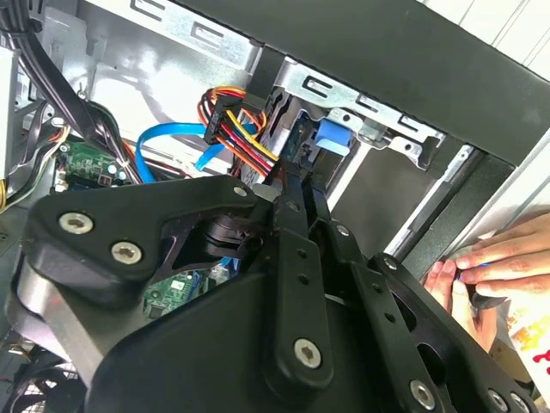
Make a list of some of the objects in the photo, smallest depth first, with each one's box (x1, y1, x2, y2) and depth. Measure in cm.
multicolored power cable: [198, 86, 278, 176]; 15.7 cm
black cable bundle: [0, 0, 142, 183]; 19.8 cm
black cable bundle: [21, 101, 47, 165]; 22.7 cm
green circuit board: [58, 142, 128, 187]; 30.6 cm
black cable bundle: [6, 141, 55, 206]; 30.8 cm
black computer fan: [9, 351, 86, 413]; 34.2 cm
green circuit board: [144, 272, 193, 319]; 39.9 cm

